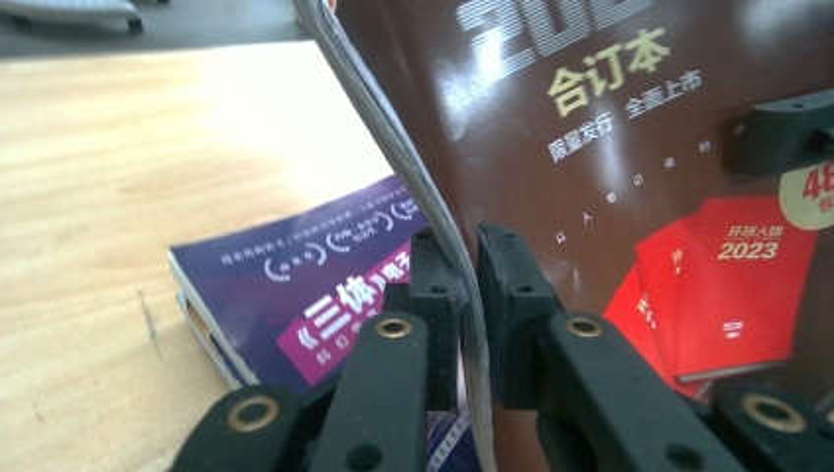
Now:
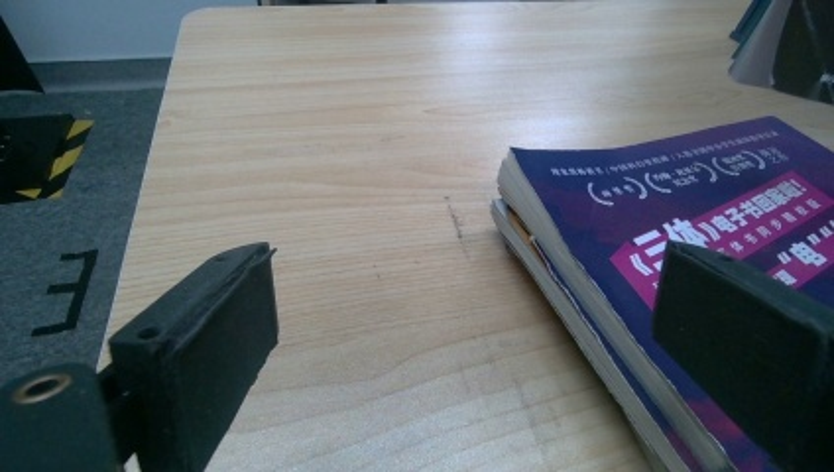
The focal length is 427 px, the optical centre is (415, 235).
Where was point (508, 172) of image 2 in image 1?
[175, 269]
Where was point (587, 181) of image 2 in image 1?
[264, 259]
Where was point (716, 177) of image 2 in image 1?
[392, 225]
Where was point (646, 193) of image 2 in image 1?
[325, 257]
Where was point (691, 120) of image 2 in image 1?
hidden
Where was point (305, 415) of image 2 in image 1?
out of view
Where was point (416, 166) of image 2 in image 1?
[103, 262]
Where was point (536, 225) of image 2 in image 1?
[207, 320]
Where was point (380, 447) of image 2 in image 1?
out of view
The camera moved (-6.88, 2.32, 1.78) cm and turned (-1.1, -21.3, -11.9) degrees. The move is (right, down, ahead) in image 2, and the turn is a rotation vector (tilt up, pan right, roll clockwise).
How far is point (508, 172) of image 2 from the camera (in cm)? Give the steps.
Same point in image 1: (175, 269)
Lens distortion: small
With the camera's turn undone = (175, 269) rotated by (1.1, 21.3, 11.9) degrees = (353, 228)
Disparity in x = 353 − 508 = -155 px
Pixels from centre = 353 − 415 = -62 px
Depth = (focal length × move right − pixels from centre × move ahead) / disparity = (427 × (-6.88) − (-62) × 1.78) / (-155) = (-2937.76 − (-110.36)) / (-155) = -2827.4 / (-155) = 18.2 cm
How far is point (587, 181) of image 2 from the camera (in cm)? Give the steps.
Same point in image 1: (264, 259)
Lens distortion: small
With the camera's turn undone = (264, 259) rotated by (1.1, 21.3, 11.9) degrees = (427, 236)
Disparity in x = 427 − 587 = -160 px
Pixels from centre = 427 − 415 = 12 px
Depth = (focal length × move right − pixels from centre × move ahead) / disparity = (427 × (-6.88) − 12 × 1.78) / (-160) = (-2937.76 − 21.36) / (-160) = -2959.12 / (-160) = 18.5 cm
